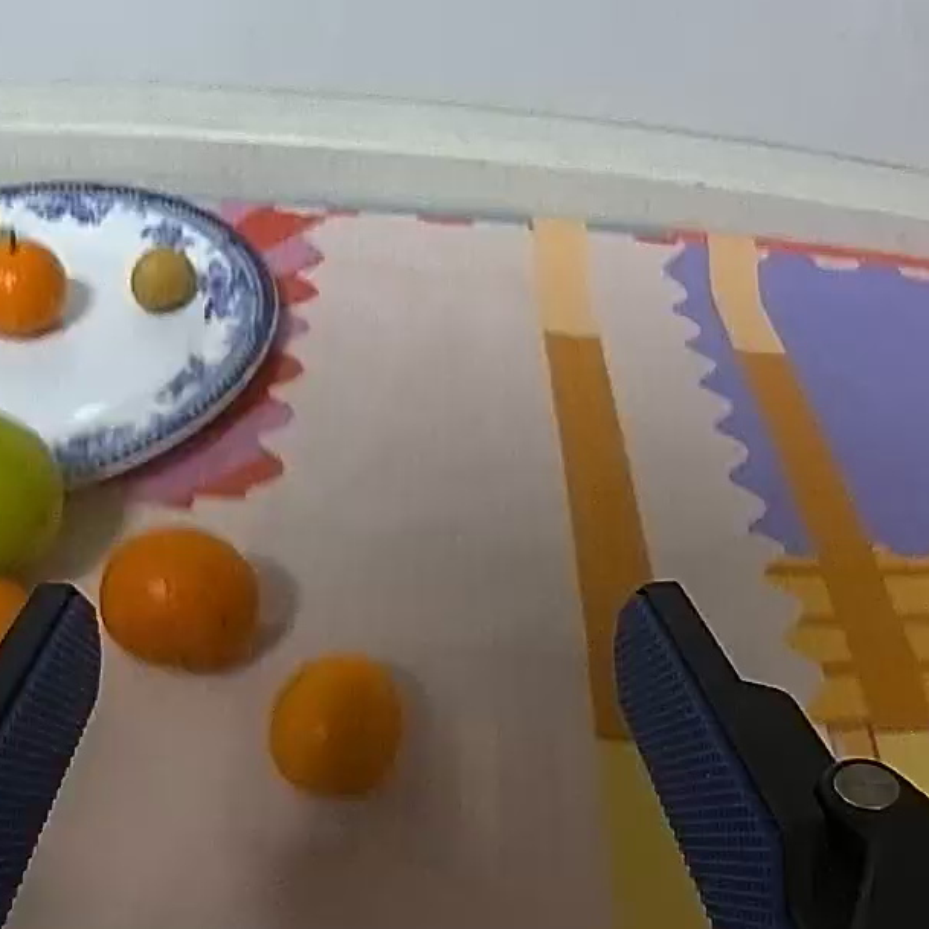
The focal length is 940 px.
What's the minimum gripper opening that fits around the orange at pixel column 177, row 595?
Looks like 4 cm.
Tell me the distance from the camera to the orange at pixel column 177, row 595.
It's about 23 cm away.
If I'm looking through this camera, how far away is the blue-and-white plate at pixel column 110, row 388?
Its depth is about 34 cm.
